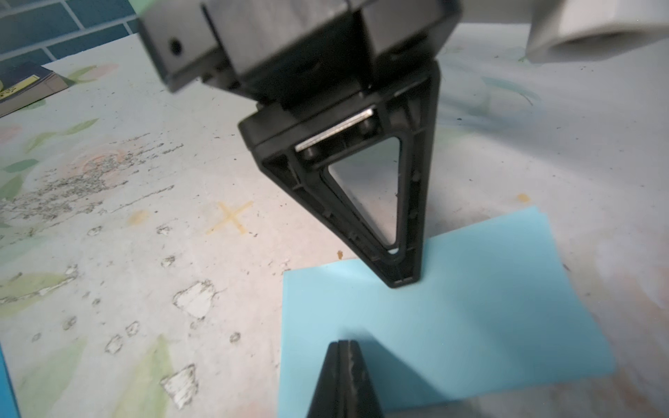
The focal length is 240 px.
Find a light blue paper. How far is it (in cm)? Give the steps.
Pixel: (491, 327)
Endpoints: (281, 341), (572, 290)
Apparent size = √((572 − 281)² + (341 − 290)²) = 295 px
Actual size ≈ 13.5 cm
Distance from the camera = focal length × actual size / apparent size = 240 × 13.5 / 295 = 11.0 cm
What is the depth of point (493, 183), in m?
0.148
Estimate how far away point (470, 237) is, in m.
0.126
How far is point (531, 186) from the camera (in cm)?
14.4
